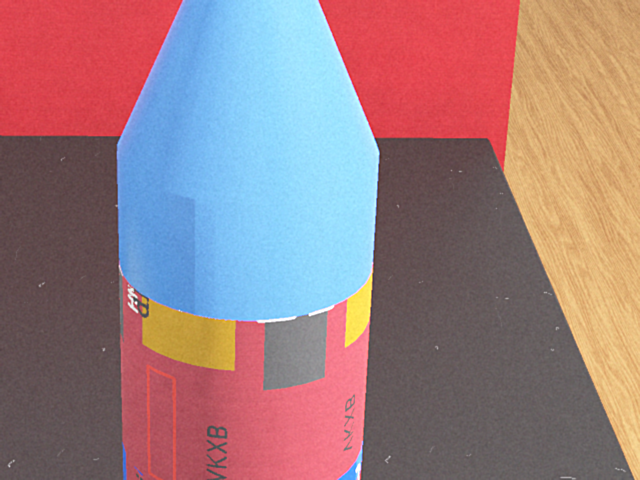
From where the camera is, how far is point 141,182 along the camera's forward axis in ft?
1.469

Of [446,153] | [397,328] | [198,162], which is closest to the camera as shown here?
[198,162]

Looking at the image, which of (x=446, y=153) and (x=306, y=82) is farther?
(x=446, y=153)

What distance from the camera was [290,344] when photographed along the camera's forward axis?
1.505 feet

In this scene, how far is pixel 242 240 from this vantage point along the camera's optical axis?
44.1 centimetres

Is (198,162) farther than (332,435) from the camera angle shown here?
No

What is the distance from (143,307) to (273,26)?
0.091m

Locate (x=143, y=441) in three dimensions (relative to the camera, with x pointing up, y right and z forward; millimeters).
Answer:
(-61, -53, 486)

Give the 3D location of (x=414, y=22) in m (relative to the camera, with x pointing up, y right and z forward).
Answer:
(0.126, 0.055, 0.933)

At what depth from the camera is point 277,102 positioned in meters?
0.436

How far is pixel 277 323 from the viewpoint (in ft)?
1.490

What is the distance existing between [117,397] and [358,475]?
208 millimetres

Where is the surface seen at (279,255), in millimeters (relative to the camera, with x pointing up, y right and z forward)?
(-4, -11, 445)

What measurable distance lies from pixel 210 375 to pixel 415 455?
0.718ft

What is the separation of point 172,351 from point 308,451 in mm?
52

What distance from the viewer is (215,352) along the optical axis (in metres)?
0.457

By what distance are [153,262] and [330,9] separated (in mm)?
493

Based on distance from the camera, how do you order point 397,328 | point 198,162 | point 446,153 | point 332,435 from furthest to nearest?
point 446,153 → point 397,328 → point 332,435 → point 198,162

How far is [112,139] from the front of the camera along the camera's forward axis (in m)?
0.945

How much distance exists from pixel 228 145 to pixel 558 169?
217.7cm

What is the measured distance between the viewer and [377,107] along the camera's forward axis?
0.955 meters

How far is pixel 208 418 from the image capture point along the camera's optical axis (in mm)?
468
